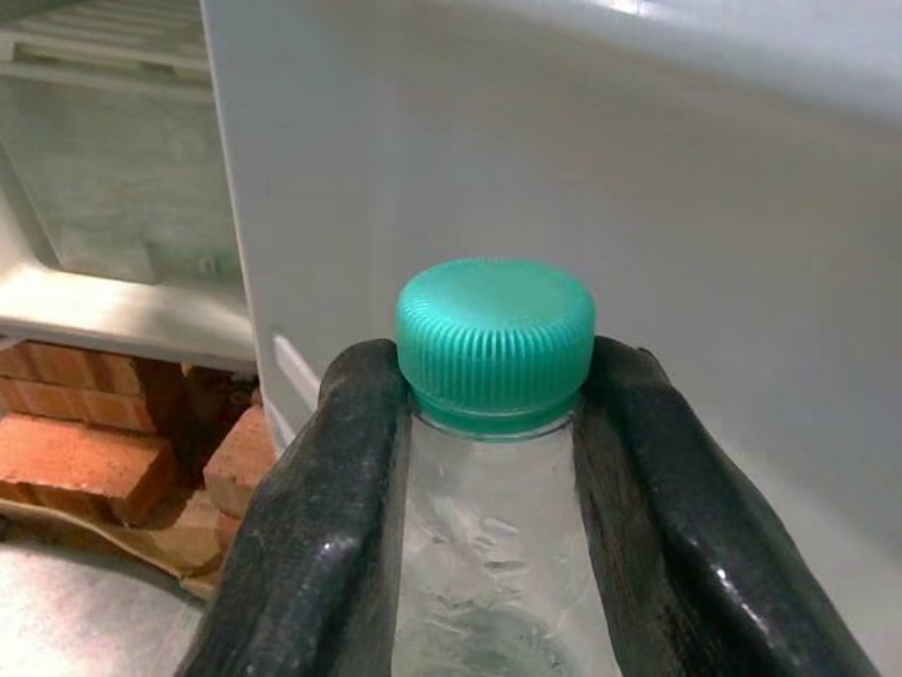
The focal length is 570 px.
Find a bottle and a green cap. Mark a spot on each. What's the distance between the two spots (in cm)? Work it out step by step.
Bottle: at (486, 563), depth: about 10.5 cm
Green cap: at (492, 343), depth: about 7.3 cm
Difference in the image plane: about 4.1 cm
Depth difference = 10.5 - 7.3 = 3.2 cm
Total distance = sqrt(difference in the image plane^2 + depth difference^2) = sqrt(4.1^2 + 3.2^2) = 5.2 cm
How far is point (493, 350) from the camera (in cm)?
7.3
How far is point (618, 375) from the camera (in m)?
0.079
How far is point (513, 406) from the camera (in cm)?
7.6
